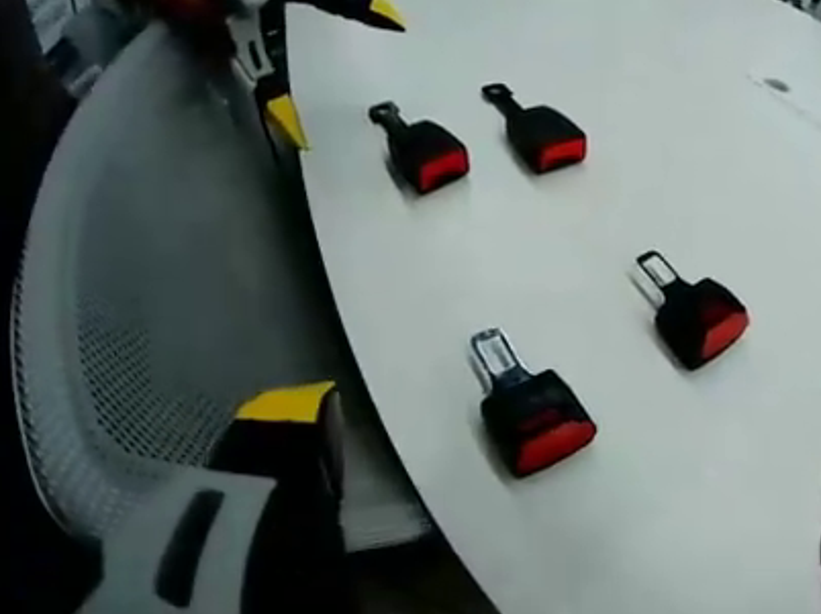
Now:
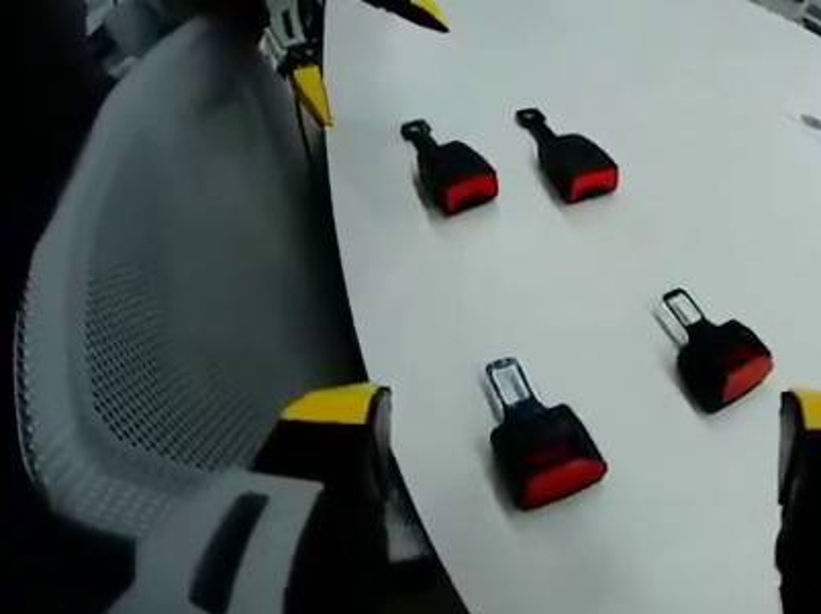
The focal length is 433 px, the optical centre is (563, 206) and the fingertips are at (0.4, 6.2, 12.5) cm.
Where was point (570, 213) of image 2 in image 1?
[541, 183]
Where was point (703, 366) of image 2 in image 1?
[681, 324]
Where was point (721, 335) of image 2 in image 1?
[697, 294]
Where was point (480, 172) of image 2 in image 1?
[451, 149]
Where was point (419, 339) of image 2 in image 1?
[403, 318]
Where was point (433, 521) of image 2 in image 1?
[431, 497]
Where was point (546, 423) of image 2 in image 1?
[534, 390]
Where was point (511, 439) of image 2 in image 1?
[500, 408]
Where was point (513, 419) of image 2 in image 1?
[501, 388]
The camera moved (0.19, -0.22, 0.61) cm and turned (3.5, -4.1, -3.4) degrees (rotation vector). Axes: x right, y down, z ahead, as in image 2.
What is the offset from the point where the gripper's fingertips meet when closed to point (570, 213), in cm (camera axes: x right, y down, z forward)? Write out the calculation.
In image 1: (541, 183)
Lens distortion: small
With the camera's turn undone = (541, 183) rotated by (-3.5, 4.1, 3.4) degrees = (573, 209)
Disparity in y = 209 - 213 = -4 px, too small to triangulate
Depth by eye ≈ 35.6 cm
Right of the camera = (x - centre x) × depth / focal length = (570 - 563) × 35.6 / 433 = 0.6 cm
Down from the camera = (y - centre y) × depth / focal length = (213 - 206) × 35.6 / 433 = 0.6 cm
From the fingertips = (right, down, depth) - fingertips = (0.6, 0.6, 35.6) - (0.4, 6.2, 12.5) = (0.2, -5.6, 23.1) cm
Would the fingertips close on that exact spot? no
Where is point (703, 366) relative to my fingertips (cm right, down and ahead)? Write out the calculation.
In image 1: (681, 324)
Lens distortion: too large to triangulate
Depth by eye ≈ 23.3 cm
Right of the camera ≈ 8.3 cm
Down from the camera ≈ 9.4 cm
From the fingertips = (right, down, depth) - fingertips = (8.3, 9.4, 23.3) - (0.4, 6.2, 12.5) = (7.9, 3.2, 10.8) cm
Would the fingertips close on that exact spot? no
